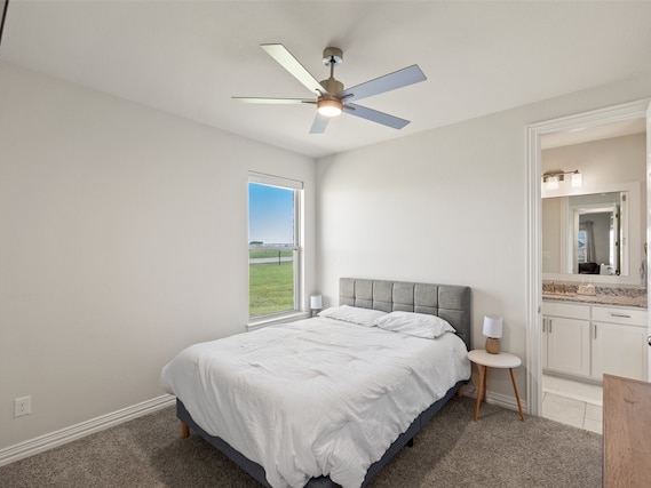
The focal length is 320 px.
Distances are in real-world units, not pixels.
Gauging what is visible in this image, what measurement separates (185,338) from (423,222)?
266 cm

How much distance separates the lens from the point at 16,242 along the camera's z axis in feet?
7.56

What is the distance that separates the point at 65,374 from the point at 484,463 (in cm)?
304

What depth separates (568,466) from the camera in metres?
2.03

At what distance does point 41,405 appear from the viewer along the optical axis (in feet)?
7.86

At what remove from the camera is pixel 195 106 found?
2.91 metres

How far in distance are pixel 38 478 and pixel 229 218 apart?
93.2 inches

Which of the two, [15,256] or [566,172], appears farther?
[566,172]

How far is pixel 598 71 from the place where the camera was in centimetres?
220

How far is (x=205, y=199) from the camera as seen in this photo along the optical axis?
3.33 meters

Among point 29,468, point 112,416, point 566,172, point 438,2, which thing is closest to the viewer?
point 438,2

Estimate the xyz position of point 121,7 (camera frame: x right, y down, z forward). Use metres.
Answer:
(-1.06, -1.24, 1.75)

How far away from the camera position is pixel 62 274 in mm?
2488

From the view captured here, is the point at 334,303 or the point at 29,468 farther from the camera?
the point at 334,303

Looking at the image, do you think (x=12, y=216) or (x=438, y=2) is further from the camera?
(x=12, y=216)

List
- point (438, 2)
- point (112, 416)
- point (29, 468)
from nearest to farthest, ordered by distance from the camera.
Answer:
point (438, 2), point (29, 468), point (112, 416)

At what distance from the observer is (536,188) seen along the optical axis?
2.68m

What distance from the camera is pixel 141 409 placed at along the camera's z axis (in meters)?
2.84

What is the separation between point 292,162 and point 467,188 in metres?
2.18

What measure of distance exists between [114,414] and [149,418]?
26 centimetres

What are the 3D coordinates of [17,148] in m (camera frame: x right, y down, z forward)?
(-2.10, -0.66, 2.31)

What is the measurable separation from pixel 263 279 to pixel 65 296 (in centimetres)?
191

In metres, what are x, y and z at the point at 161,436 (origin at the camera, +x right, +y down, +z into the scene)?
(-1.23, 1.46, 2.51)
